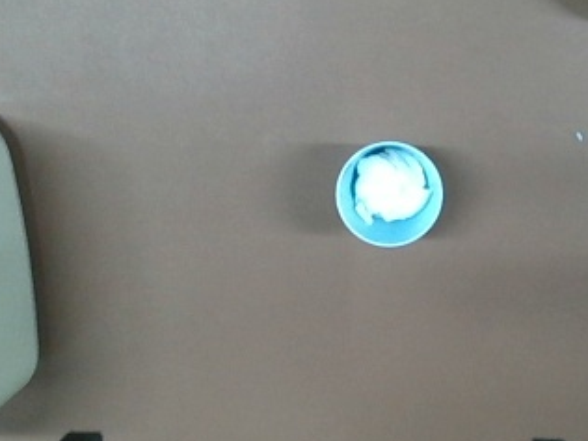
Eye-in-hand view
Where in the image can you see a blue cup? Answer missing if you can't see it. (391, 194)
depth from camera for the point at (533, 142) around 22.8 inches
